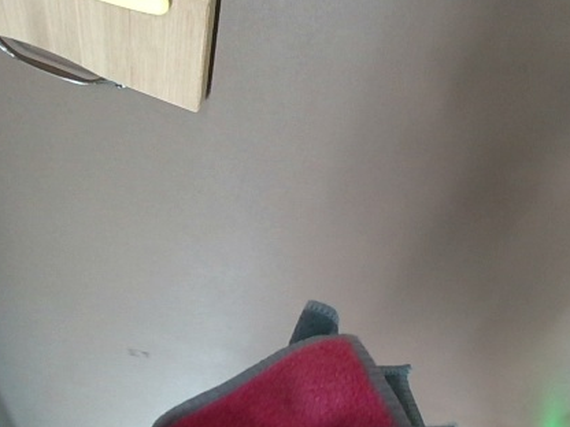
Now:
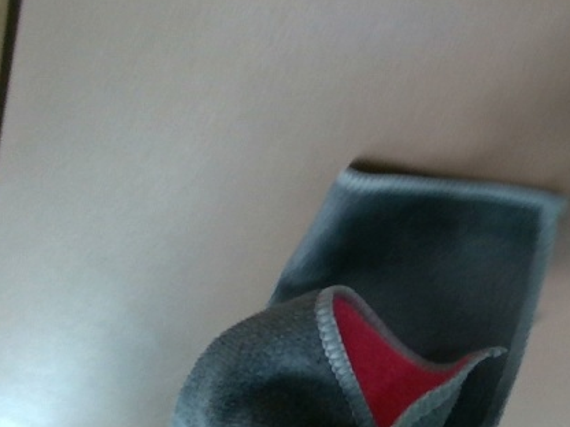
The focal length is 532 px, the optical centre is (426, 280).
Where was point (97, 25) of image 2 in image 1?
out of view
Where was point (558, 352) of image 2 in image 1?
out of view
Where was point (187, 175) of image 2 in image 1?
[333, 19]
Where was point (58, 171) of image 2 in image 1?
[251, 57]
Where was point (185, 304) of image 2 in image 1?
[342, 143]
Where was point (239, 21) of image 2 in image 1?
out of view
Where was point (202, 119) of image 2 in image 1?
out of view
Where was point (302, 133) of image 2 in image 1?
out of view
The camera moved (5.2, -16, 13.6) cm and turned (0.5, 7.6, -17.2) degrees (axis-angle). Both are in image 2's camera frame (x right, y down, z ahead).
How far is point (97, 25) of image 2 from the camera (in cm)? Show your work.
Same point in image 1: out of view, so can't triangulate
Depth ≈ 19.9 cm
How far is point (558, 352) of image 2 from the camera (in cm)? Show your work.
Same point in image 1: out of view, so can't triangulate
Depth ≈ 27.5 cm
